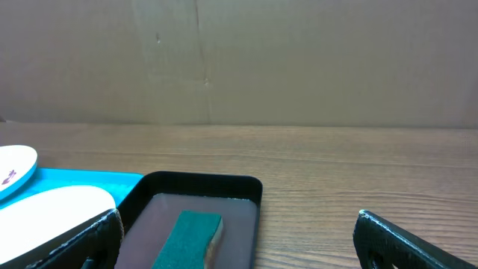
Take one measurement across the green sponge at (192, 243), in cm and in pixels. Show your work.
Real size ≈ 5.3 cm
Edges: (169, 236), (212, 250)
Size in pixels = sqrt((212 - 169)^2 + (250 - 236)^2) = 45 px
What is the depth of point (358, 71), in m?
0.536
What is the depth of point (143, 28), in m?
0.563
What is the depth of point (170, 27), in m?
0.554
